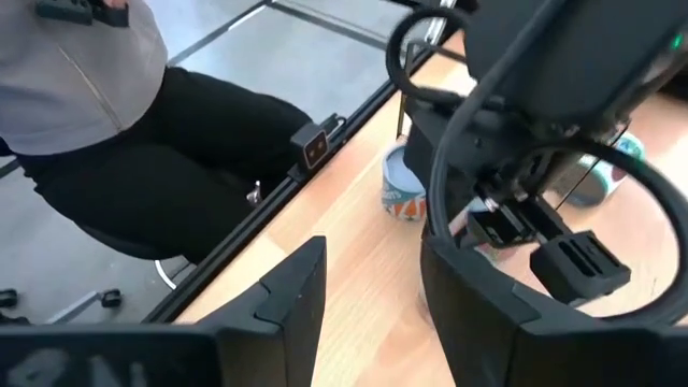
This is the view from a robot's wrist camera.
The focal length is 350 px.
Between the person at [97, 118] and the surface at [326, 176], how far is it? Report lengths in centimeters. No need to be exact. Number only.
Answer:
48
Hey, which is nearer the camera, the surface at [232, 38] or the person at [97, 118]?
Answer:
person at [97, 118]
Taking depth into account, what's the distance between the surface at [616, 90] and the surface at [69, 135]? Report lengths in centimeters. No need to be exact. Number only.
Answer:
80
Which one is less deep in the scene, the surface at [100, 307] or the surface at [326, 176]?
Answer:
surface at [326, 176]
